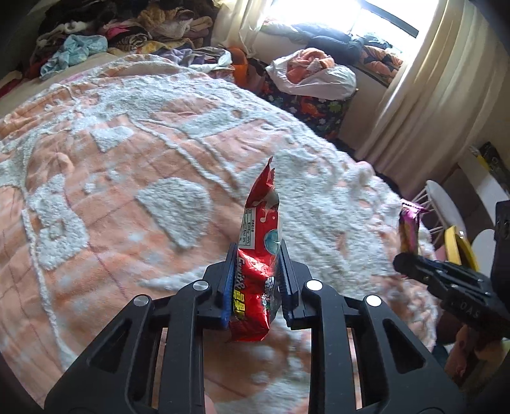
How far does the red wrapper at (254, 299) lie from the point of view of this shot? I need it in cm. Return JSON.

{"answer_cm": 8.4}

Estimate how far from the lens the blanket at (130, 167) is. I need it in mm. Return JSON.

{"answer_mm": 142}

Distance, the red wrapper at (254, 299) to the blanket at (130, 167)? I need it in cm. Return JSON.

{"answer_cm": 14.3}

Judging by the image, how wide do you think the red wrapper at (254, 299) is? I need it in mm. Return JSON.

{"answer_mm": 21}

